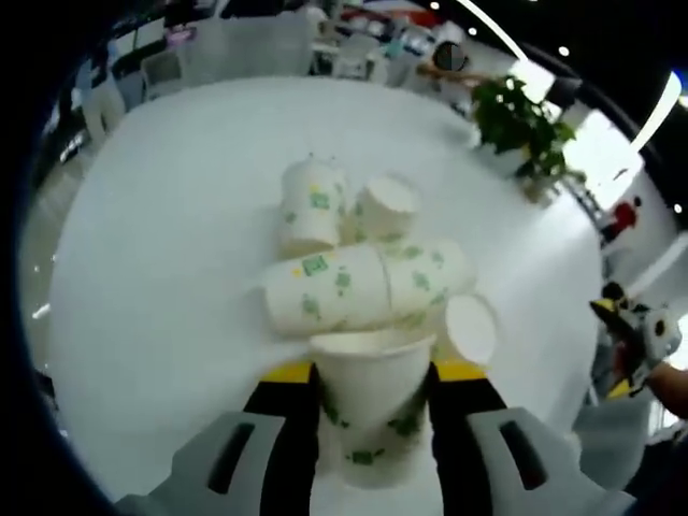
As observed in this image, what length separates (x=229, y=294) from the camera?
0.175 meters

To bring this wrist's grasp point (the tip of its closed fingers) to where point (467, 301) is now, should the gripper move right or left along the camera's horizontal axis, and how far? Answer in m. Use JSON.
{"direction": "right", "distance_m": 0.071}

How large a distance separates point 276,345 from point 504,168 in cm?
74.5

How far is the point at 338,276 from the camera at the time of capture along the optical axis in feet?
0.493

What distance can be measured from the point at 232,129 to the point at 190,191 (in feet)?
0.591

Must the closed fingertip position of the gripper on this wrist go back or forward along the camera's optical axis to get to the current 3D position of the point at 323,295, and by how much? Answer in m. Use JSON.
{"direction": "forward", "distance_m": 0.020}

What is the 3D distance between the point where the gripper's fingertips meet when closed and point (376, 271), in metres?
0.059

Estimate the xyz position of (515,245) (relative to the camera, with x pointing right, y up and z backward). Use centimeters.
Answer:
(28.3, 3.5, -37.0)

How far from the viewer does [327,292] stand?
145 millimetres

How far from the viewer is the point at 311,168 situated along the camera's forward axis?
19.2cm

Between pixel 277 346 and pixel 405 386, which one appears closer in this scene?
pixel 405 386

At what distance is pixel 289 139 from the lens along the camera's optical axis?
1.079 ft

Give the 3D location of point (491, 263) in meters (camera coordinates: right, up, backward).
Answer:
(0.189, 0.000, -0.311)

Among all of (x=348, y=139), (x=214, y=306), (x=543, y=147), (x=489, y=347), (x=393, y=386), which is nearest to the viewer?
(x=393, y=386)

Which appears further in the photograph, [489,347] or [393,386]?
[489,347]

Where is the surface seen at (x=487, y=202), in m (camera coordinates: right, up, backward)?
(0.252, 0.128, -0.420)

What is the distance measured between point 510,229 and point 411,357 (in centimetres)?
42.7

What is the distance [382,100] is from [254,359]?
2.584 ft

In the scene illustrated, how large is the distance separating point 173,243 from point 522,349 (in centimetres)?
44.1

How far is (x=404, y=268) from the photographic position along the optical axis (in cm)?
17.6

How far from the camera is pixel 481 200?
1.356 feet

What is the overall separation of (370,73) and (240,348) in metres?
2.845

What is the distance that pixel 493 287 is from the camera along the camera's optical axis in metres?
0.285

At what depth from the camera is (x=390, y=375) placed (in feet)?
0.269

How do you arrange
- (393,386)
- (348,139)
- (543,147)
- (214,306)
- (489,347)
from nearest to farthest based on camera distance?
(393,386) → (489,347) → (214,306) → (348,139) → (543,147)

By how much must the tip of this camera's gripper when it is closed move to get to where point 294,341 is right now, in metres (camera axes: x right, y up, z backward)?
(-0.057, -0.013, -0.050)

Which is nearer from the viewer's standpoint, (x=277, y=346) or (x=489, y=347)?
(x=489, y=347)
